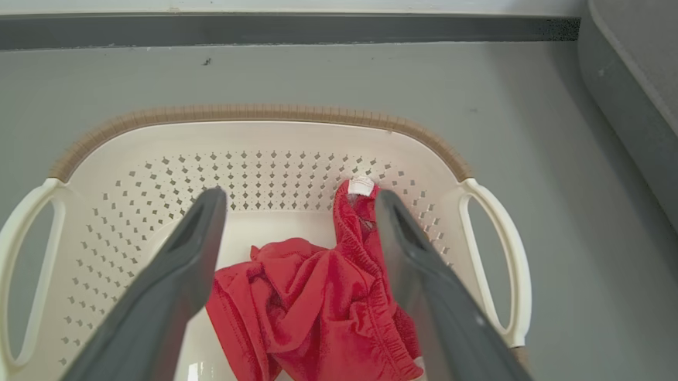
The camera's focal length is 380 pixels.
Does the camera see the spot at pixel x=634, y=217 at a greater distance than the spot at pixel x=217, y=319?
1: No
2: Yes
2
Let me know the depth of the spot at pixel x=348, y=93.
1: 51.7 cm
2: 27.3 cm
1
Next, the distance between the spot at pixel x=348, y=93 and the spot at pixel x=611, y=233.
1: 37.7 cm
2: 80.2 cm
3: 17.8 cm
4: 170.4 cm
1
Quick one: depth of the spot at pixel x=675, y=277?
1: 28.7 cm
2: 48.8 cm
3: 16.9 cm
2
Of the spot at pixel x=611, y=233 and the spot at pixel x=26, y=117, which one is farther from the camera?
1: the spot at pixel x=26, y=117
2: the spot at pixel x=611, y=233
2
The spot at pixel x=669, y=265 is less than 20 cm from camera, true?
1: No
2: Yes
1
